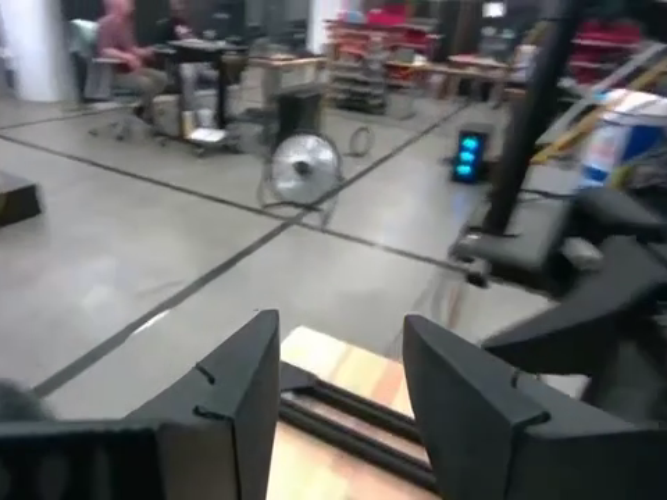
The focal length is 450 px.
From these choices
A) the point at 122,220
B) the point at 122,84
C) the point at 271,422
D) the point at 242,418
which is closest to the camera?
the point at 242,418

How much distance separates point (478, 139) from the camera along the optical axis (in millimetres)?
4234

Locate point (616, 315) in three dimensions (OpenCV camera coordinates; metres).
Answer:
(0.109, 0.026, 0.179)

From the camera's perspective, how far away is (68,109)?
4996 millimetres

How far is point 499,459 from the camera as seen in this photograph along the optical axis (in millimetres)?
66

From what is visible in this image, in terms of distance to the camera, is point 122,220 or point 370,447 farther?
point 122,220

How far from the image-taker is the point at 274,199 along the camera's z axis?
11.401 ft

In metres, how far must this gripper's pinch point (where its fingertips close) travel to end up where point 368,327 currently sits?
2.107

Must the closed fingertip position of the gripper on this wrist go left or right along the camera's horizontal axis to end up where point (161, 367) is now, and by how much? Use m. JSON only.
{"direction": "left", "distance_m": 0.699}

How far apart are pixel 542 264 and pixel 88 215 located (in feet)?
10.396

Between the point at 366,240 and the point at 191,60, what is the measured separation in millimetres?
2531

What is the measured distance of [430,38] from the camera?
17.253ft

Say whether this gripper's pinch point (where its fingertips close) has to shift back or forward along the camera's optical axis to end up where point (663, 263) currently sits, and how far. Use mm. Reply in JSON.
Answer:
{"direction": "forward", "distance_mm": 78}

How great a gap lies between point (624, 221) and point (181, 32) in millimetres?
4808

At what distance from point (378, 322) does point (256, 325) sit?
217.3 cm

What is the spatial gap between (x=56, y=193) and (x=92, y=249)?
0.941m

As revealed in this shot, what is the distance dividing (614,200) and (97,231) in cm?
299.4

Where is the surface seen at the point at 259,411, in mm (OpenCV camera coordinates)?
(-13, 27, 75)

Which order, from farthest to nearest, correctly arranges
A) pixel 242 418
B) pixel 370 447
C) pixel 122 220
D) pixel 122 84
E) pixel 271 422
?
pixel 122 84 > pixel 122 220 > pixel 370 447 > pixel 271 422 > pixel 242 418

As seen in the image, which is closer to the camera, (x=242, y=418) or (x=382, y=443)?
(x=242, y=418)

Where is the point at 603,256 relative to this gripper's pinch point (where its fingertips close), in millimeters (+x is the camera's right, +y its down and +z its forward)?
(109, -17, 84)

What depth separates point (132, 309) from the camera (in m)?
2.090

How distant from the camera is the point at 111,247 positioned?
2.569m

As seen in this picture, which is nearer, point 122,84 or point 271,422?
point 271,422

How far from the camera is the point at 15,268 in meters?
2.263

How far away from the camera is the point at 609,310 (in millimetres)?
178

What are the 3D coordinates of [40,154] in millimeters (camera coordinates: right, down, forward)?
(-2564, -835, 3775)
